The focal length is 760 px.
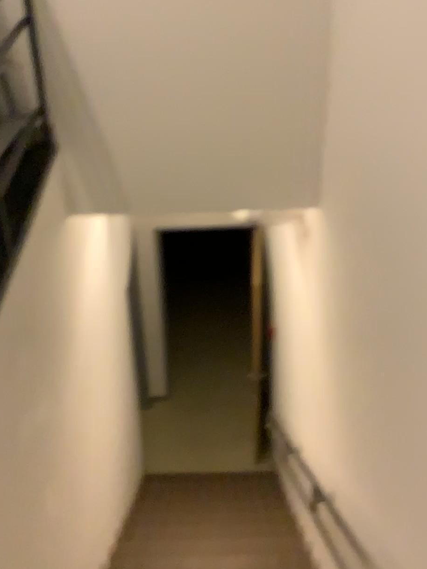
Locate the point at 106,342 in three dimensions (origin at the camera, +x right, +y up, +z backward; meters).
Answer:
(-0.69, -0.37, -4.88)

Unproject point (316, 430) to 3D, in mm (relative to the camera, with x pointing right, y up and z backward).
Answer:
(495, -702, -3687)

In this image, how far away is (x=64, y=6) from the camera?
10.0 ft

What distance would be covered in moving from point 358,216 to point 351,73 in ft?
1.56

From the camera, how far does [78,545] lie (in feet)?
11.6

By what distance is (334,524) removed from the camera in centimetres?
317

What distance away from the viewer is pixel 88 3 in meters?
3.05

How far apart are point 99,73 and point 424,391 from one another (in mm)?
2053

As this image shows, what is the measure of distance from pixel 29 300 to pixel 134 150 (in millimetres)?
920

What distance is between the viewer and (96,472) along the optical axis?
418 centimetres

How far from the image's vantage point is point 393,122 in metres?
2.03

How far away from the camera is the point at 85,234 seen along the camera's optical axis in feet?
14.0

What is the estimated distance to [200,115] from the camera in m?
3.33

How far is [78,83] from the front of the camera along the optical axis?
324 centimetres

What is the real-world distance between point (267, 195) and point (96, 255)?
5.00ft

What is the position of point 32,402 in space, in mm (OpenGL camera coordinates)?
(-689, -448, -2877)
